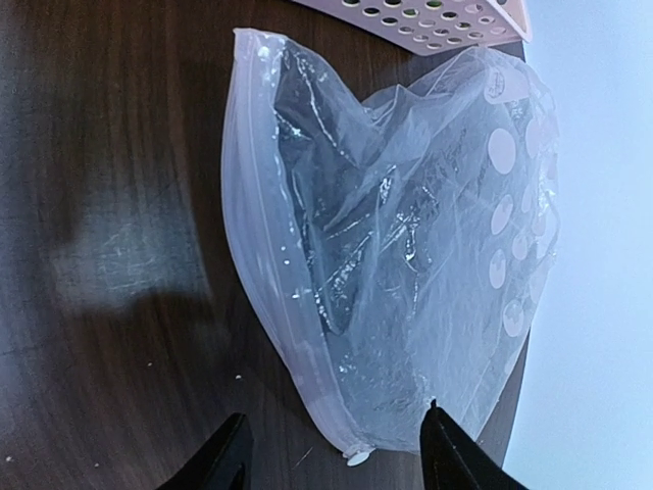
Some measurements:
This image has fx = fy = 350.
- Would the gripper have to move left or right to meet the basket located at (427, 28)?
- Going by the photo, right.
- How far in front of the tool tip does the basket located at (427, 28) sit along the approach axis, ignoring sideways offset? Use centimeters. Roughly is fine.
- 14 cm more.
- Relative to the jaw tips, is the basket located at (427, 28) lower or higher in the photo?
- The basket located at (427, 28) is higher in the photo.
